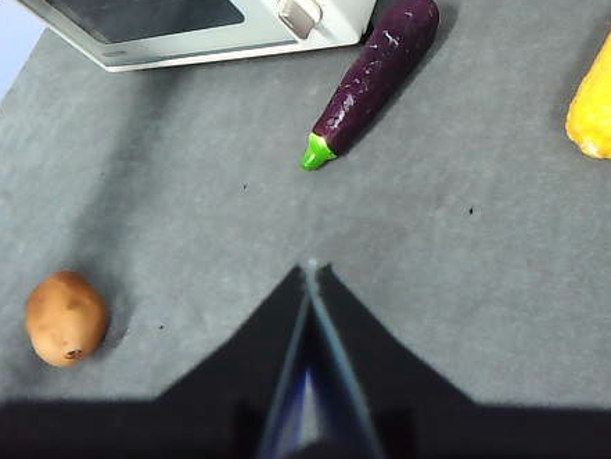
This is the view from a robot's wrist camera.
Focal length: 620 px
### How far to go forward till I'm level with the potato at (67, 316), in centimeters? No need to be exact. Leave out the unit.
32

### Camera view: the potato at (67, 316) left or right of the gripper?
left

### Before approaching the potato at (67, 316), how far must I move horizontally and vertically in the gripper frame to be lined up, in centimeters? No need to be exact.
left 20, down 24

